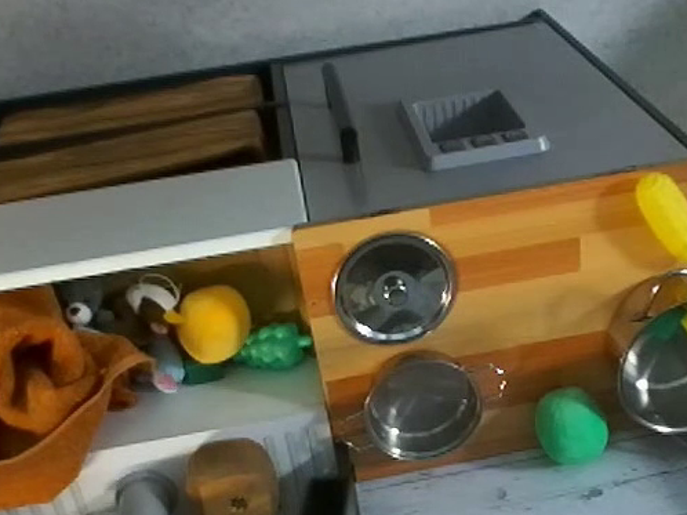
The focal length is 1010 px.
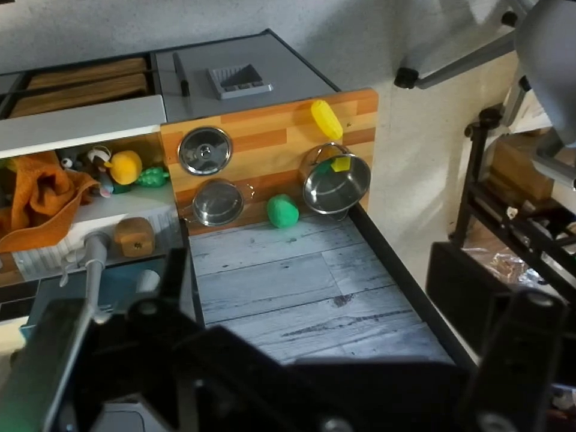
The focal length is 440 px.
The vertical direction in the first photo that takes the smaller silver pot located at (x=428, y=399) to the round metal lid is up.
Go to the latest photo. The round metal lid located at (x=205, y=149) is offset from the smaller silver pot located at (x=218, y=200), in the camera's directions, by 0.021 metres to the left, 0.088 metres up and 0.052 metres back.
